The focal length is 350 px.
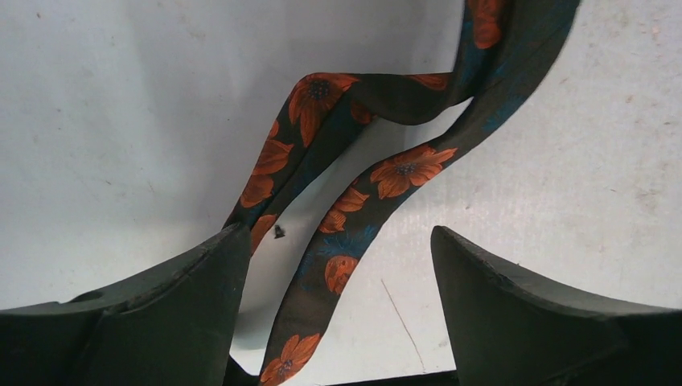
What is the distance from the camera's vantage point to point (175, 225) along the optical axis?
0.173m

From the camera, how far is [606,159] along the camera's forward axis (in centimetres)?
17.6

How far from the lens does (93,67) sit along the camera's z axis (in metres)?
0.147

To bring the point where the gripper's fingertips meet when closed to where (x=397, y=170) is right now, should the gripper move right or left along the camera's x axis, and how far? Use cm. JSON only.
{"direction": "right", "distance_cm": 2.7}

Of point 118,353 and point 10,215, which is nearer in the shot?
point 118,353

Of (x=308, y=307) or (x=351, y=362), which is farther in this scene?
(x=351, y=362)

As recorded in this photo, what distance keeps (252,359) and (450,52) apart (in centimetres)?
19.8

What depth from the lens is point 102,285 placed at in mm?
182

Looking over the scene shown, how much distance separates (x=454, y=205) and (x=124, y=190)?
0.539 ft

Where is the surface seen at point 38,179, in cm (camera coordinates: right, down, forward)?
(-14.4, -0.7, 16.1)

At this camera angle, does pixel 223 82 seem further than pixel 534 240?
No

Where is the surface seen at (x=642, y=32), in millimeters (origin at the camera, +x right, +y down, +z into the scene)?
(136, -73, 156)

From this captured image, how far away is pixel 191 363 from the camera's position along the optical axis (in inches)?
3.69

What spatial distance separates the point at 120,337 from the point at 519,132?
17.4 cm

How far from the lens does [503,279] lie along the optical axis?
88 millimetres

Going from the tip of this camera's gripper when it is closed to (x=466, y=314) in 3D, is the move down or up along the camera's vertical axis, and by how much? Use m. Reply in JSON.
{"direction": "down", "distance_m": 0.020}

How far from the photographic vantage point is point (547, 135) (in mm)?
169

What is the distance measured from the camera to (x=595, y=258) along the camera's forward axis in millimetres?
195

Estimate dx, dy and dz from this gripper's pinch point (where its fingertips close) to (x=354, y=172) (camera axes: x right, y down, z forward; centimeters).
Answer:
(0.8, -2.8, 2.0)

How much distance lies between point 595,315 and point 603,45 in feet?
0.512

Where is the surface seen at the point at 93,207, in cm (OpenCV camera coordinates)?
(-12.2, 0.7, 16.7)

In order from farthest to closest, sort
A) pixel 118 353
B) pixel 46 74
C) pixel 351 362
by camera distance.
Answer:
1. pixel 351 362
2. pixel 46 74
3. pixel 118 353

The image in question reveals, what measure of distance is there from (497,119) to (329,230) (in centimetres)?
9.3

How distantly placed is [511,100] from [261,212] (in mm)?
124

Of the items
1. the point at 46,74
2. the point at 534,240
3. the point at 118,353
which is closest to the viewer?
the point at 118,353

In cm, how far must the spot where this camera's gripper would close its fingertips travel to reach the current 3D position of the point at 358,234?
1.9

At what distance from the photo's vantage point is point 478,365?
99 millimetres
